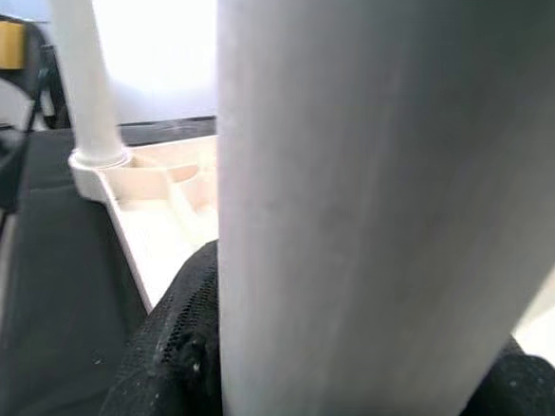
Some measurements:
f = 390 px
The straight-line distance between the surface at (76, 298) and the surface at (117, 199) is eleven centimetres.
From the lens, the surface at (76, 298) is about twenty-nine centimetres away.
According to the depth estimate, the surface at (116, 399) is five centimetres from the camera.
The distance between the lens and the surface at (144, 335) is six centimetres.
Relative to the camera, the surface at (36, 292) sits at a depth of thirty centimetres.
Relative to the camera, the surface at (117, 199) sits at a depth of thirty-eight centimetres.
